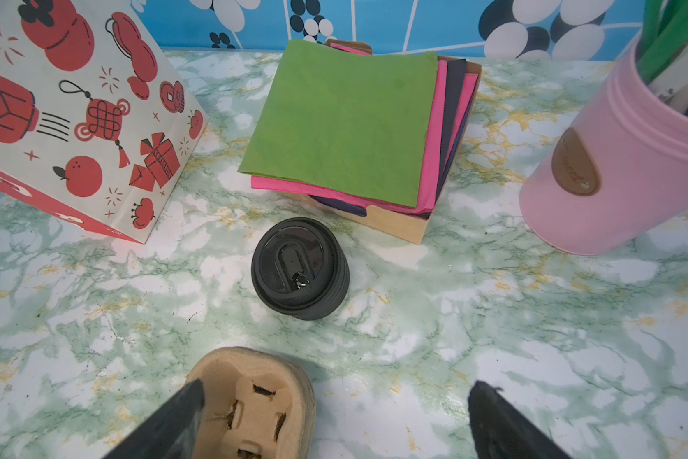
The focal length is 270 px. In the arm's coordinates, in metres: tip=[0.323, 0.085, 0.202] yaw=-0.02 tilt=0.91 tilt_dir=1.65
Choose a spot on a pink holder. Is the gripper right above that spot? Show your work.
Pink holder: at (643, 179)
Going straight down, the gripper lands at: (355, 383)
Gap right in the picture ~ 0.207 m
Gap up in the picture ~ 0.119 m
Picture right, in the arm's axes = (cos(yaw), sin(yaw)) = (cos(-0.02), sin(-0.02)) = (1.000, -0.020)
Picture up, in the arm's axes = (-sin(yaw), cos(yaw)) = (0.020, 1.000)
Move = gap right * picture right + gap up * picture up = 0.207 * (1.000, -0.020) + 0.119 * (0.020, 1.000) = (0.209, 0.115) m
Target = tip + move = (0.323, 0.085) + (0.209, 0.115) = (0.532, 0.200) m
Distance to move = sqrt(0.209**2 + 0.115**2) = 0.239 m
Lined up (within 0.02 m)? 0.239 >= 0.02, so no
